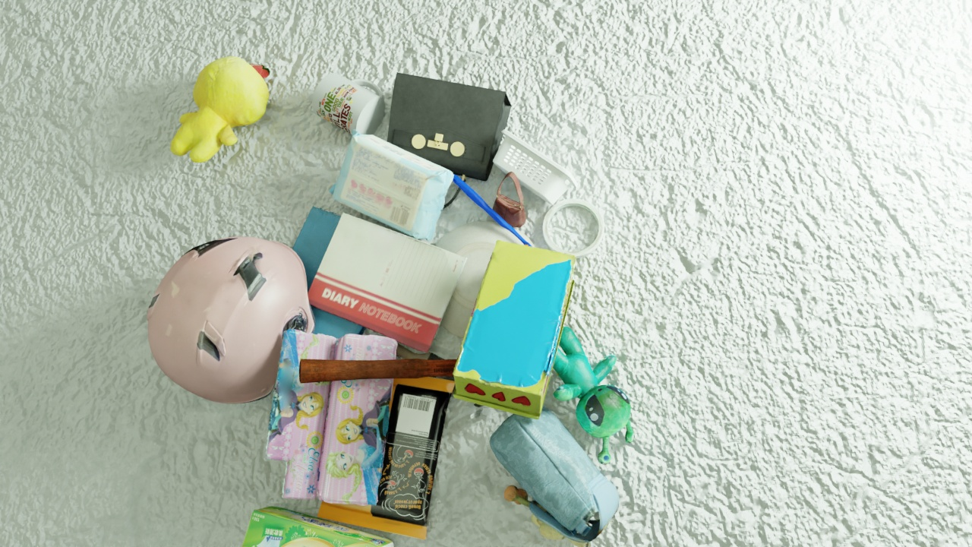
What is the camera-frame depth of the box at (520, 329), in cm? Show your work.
Opposite edges: (533, 246), (492, 407)
Physical span parallel to the image plane ≈ 22.2 cm
Span in the image = √((533 - 492)² + (407 - 246)²) = 166 px
Focal length ≈ 700 px
Depth = focal length · physical span / span in the image = 700 · 22.2 / 166 = 93.6 cm
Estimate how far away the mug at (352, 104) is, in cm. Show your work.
Opposite edges: (316, 86), (382, 120)
Physical span parallel to the image plane ≈ 12.0 cm
Span in the image = √((382 - 316)² + (120 - 86)²) = 74 px
Depth = focal length · physical span / span in the image = 700 · 12.0 / 74 = 113.5 cm
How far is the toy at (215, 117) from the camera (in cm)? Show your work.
Opposite edges: (242, 59), (196, 163)
Physical span parallel to the image plane ≈ 18.6 cm
Span in the image = √((242 - 196)² + (163 - 59)²) = 114 px
Depth = focal length · physical span / span in the image = 700 · 18.6 / 114 = 114.2 cm
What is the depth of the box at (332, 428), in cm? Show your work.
Opposite edges: (350, 333), (329, 502)
Physical span parallel to the image plane ≈ 23.4 cm
Span in the image = √((350 - 329)² + (502 - 333)²) = 170 px
Depth = focal length · physical span / span in the image = 700 · 23.4 / 170 = 96.4 cm
